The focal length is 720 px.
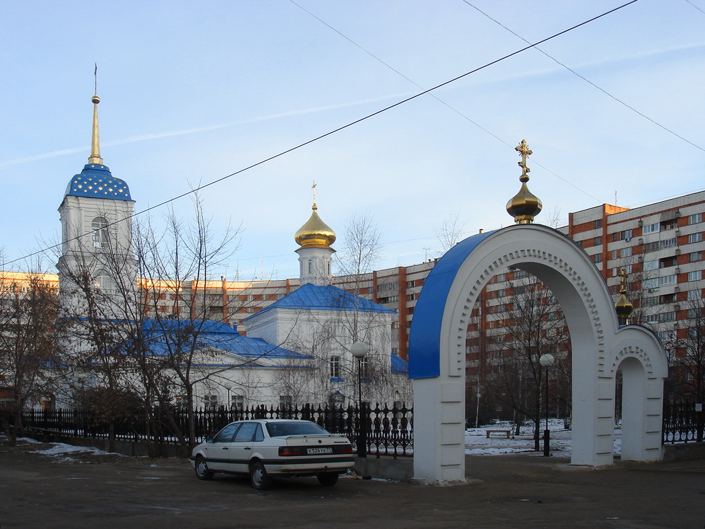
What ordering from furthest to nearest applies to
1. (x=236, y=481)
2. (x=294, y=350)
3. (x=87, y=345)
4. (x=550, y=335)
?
1. (x=294, y=350)
2. (x=550, y=335)
3. (x=87, y=345)
4. (x=236, y=481)

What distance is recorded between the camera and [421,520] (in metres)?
8.75

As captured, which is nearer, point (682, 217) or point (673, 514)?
point (673, 514)

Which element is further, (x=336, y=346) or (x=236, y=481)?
(x=336, y=346)

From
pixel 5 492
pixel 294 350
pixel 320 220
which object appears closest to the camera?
pixel 5 492

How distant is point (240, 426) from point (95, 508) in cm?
361

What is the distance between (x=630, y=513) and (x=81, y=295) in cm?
1472

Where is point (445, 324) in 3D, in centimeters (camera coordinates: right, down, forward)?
(161, 104, 1253)

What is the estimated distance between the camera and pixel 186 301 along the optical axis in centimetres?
1853

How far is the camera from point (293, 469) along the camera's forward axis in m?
11.5

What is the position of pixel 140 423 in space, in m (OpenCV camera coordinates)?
(-5.90, 4.41, 20.09)

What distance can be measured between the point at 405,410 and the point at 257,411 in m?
4.46

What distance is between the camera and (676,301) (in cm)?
5747

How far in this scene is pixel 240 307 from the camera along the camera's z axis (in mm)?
19047

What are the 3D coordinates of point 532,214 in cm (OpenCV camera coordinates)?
(359, -100, 1439)

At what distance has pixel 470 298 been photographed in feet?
42.4

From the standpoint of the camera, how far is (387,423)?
13531 millimetres

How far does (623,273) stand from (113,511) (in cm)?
1434

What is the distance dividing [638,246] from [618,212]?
391 centimetres

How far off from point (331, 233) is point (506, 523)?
44.3 meters

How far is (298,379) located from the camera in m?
39.8

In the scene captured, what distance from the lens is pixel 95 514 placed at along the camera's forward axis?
9.09 metres

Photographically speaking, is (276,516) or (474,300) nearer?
(276,516)
